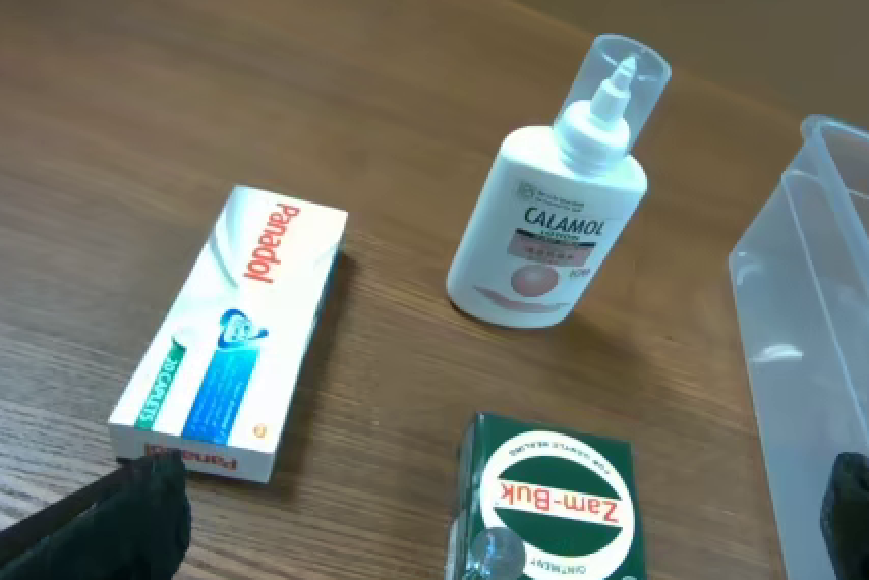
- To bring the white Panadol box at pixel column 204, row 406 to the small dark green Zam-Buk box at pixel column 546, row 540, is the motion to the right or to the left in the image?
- right
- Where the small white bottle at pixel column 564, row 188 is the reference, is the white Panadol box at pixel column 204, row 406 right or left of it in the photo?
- left
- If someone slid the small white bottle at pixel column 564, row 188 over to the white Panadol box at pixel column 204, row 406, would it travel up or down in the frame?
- down
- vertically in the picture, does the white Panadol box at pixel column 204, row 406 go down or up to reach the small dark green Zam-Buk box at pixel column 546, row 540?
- down
